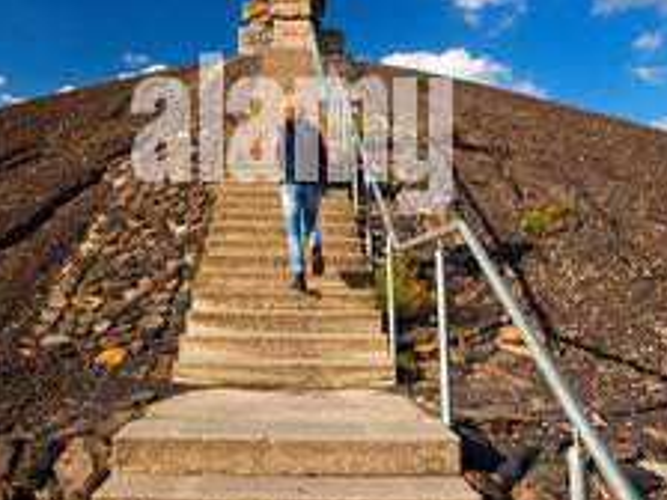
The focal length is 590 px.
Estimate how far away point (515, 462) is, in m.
3.49
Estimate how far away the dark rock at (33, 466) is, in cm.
334.8
